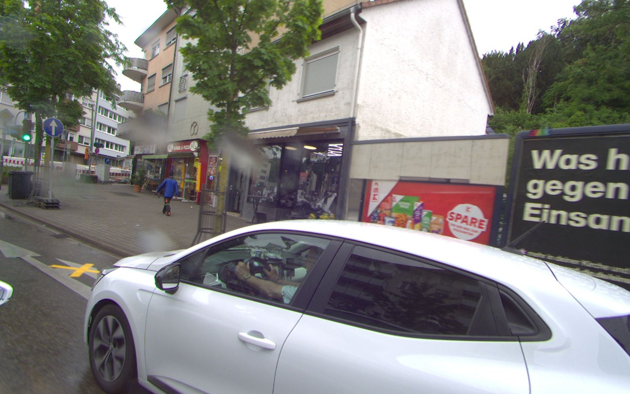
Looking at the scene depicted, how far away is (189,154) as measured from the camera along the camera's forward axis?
18.8 m

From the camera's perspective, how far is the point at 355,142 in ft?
32.8

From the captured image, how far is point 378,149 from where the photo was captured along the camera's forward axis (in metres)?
9.13

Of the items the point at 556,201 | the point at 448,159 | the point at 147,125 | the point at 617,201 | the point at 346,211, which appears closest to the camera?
the point at 617,201

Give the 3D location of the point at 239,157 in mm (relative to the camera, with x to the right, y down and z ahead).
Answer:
(-3730, -2265, 15747)

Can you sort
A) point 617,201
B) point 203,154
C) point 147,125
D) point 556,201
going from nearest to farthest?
point 617,201
point 556,201
point 203,154
point 147,125

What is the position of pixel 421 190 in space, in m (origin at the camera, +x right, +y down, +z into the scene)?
(2.59, -0.37, 7.95)

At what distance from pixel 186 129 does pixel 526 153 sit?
60.8ft

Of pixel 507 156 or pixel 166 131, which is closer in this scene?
pixel 507 156

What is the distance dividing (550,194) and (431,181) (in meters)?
2.45

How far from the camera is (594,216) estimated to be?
215 inches

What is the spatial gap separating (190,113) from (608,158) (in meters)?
19.5

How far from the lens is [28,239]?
22.5ft

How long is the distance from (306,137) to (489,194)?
6.66 metres

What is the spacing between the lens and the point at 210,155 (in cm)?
1899

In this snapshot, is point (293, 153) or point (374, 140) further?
point (293, 153)

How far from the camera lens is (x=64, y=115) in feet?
38.6

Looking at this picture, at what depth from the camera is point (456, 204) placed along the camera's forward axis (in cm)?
732

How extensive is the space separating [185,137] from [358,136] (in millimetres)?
13764

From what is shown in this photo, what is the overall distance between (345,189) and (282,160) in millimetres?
3675

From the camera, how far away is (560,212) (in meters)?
5.81

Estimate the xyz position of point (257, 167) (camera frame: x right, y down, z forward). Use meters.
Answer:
(-2.68, -1.64, 14.59)

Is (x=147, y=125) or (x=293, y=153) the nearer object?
(x=293, y=153)
